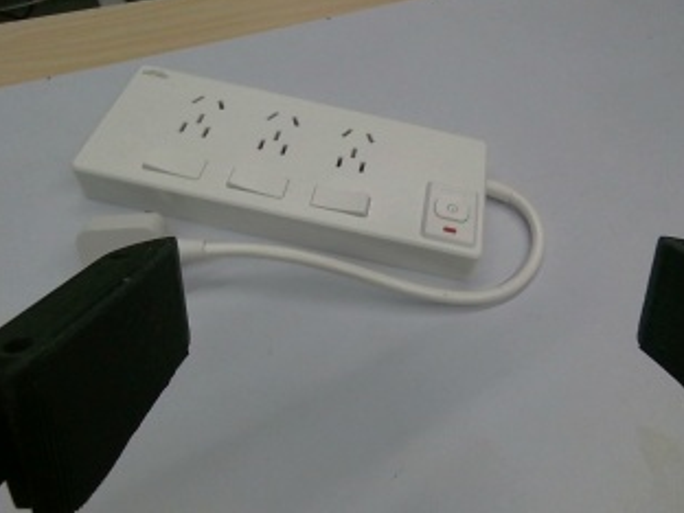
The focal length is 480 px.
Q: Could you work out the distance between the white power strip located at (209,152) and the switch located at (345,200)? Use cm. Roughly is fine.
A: 8 cm
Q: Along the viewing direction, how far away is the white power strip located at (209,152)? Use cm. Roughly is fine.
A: 25 cm
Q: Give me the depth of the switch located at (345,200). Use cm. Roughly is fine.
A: 25 cm
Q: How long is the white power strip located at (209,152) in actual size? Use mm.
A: 211 mm
